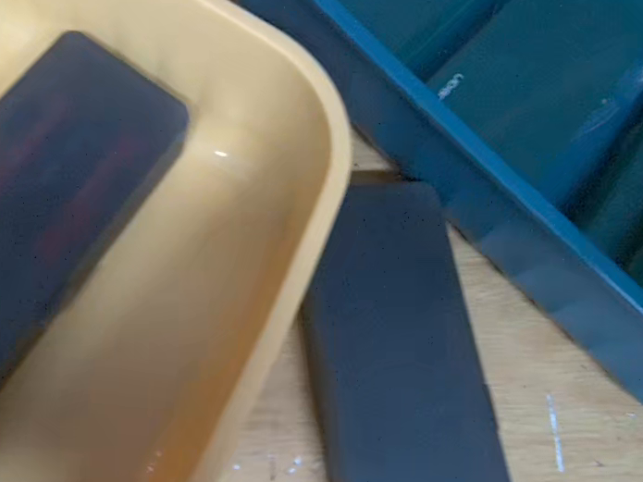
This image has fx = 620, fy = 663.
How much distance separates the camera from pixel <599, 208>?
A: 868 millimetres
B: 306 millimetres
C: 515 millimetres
B

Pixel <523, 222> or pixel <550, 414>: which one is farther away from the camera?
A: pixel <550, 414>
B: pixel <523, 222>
A

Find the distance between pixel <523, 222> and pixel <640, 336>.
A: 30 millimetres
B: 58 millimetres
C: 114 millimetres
B

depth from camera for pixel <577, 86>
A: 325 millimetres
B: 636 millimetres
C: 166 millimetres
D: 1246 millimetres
A

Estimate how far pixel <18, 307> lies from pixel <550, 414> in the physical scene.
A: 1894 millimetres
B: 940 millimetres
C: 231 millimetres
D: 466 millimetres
C

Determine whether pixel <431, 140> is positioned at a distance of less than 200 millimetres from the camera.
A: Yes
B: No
B

